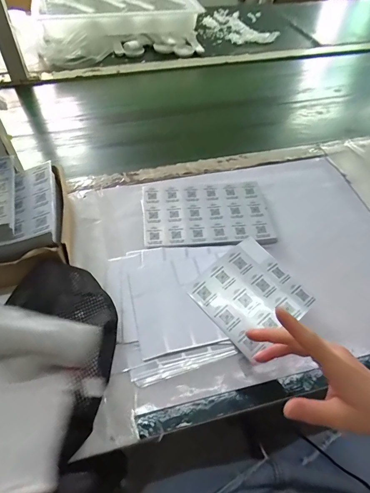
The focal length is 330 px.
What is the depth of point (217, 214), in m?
0.546
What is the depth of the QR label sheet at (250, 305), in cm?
44.9
